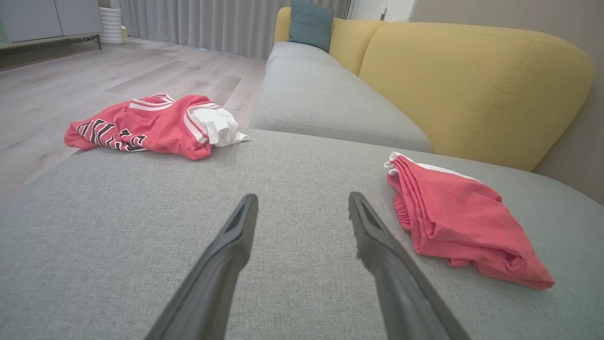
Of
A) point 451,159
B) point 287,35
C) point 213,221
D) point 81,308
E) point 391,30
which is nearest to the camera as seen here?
point 81,308

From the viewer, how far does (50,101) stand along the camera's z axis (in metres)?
1.163

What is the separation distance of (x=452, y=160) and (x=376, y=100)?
474 millimetres

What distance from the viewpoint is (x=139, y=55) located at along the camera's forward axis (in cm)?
229.8

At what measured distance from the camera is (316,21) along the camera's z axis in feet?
7.816

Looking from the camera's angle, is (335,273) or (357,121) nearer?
(335,273)

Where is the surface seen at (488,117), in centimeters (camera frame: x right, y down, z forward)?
(50.9, -17.1, 60.8)

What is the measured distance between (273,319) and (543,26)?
1204mm

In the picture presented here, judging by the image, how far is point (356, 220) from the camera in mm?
92

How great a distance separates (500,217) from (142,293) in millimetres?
364

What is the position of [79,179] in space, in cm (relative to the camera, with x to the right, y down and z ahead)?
(-26.2, -0.1, 26.1)

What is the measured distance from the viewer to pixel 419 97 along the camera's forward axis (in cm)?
86.8

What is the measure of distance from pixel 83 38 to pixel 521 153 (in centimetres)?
372.5

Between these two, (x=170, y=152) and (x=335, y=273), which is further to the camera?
(x=170, y=152)

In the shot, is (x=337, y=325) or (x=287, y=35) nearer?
(x=337, y=325)

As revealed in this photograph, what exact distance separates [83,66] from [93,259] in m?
2.391

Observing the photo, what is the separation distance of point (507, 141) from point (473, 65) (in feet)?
0.781

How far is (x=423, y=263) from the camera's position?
0.774 ft

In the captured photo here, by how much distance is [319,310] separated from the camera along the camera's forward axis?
7.31 inches

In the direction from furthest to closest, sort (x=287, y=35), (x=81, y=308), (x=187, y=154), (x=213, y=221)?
1. (x=287, y=35)
2. (x=187, y=154)
3. (x=213, y=221)
4. (x=81, y=308)

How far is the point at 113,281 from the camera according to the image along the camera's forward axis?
0.573 feet

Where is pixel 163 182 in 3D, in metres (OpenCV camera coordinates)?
(-0.164, 0.003, 0.271)

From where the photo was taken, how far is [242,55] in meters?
3.327
